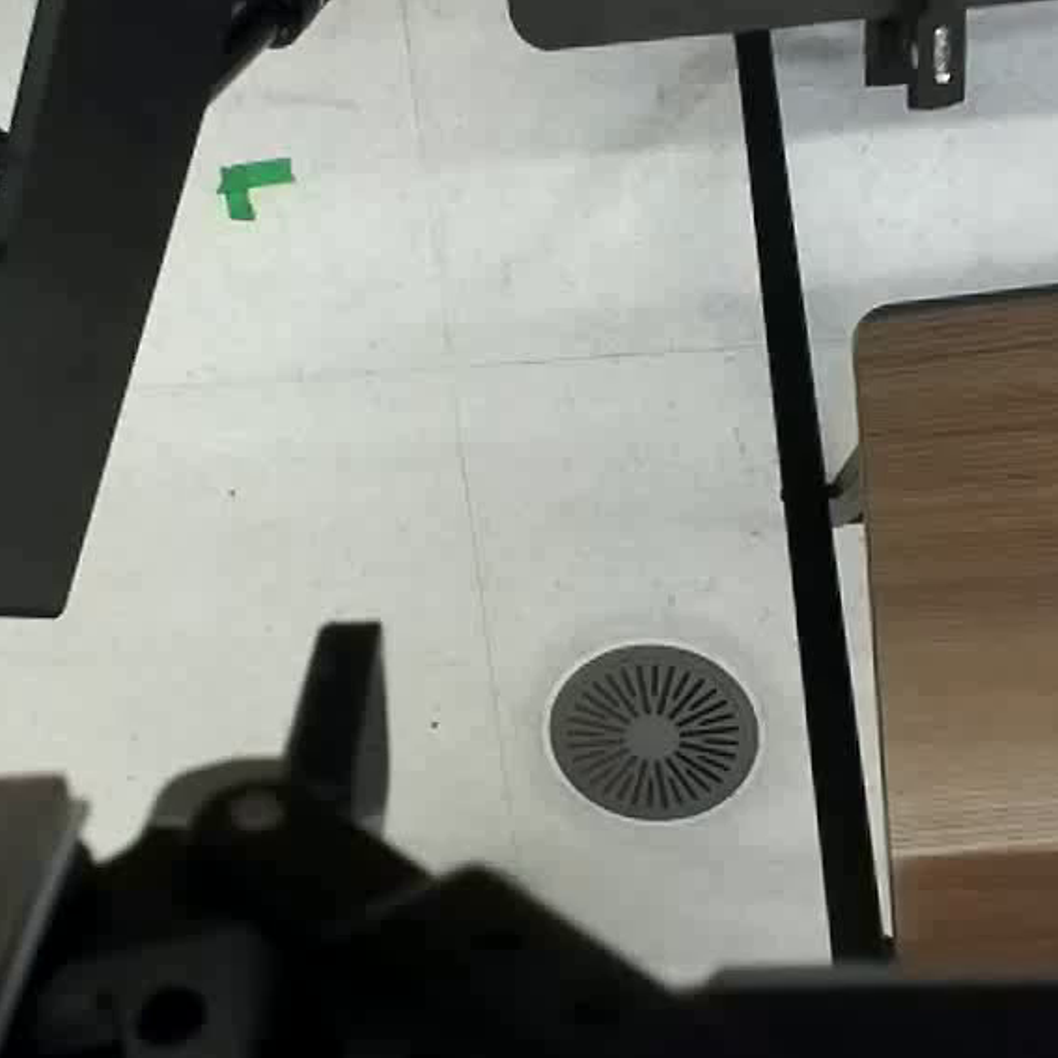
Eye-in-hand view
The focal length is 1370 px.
(1) Teleop here, how wide is the floor drain at <652, 730> so I can set the jaws?
Solution: Around 0.253 m
(2) How far is the stand at <81, 239> from me, looking through this camera?
Solution: Around 0.289 m
(3) camera to the floor drain at <652, 730> distance pls
Solution: Around 1.632 m
(4) Calculate the distance from the floor drain at <652, 730> to the stand at <81, 239>.
Solution: Around 1.398 m
